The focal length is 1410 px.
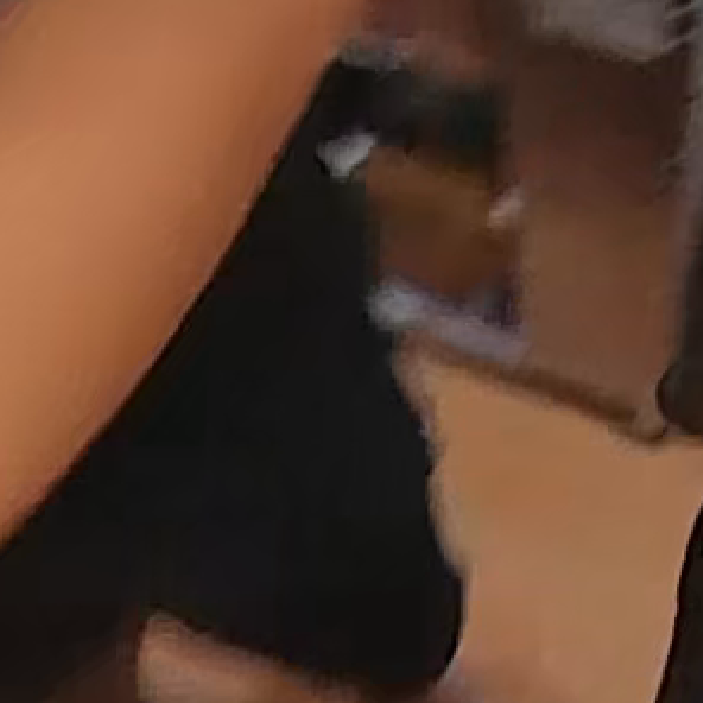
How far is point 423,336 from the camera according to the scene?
1596 mm

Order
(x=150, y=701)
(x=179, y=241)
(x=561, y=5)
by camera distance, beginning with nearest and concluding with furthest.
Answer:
(x=179, y=241)
(x=561, y=5)
(x=150, y=701)

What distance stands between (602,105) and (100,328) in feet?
3.60

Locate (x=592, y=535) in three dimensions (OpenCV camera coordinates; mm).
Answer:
(264, 202, 1533)

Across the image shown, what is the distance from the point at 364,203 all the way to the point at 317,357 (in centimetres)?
18.3

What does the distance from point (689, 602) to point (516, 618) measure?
86.8cm

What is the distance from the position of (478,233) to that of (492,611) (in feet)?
1.32

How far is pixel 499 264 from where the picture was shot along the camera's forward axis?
1547 millimetres

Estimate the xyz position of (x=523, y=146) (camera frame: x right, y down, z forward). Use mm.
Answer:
(174, -207, 1413)

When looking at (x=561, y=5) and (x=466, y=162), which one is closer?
(x=561, y=5)

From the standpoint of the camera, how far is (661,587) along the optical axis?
58.92 inches

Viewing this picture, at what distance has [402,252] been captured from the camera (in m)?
1.53

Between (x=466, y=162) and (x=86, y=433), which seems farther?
(x=466, y=162)

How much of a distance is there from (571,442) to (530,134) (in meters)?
0.38

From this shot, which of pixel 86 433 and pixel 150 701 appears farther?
pixel 150 701

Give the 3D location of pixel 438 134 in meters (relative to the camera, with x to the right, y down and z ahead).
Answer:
(0.089, -0.221, 1.433)

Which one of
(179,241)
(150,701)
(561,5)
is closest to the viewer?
(179,241)

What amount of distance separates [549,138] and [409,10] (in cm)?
21.5

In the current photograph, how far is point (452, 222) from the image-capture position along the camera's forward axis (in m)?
1.51

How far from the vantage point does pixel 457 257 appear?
154.1cm

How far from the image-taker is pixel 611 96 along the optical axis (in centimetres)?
138.7

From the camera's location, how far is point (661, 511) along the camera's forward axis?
1.55 m

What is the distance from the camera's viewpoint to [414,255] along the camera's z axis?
1.54m
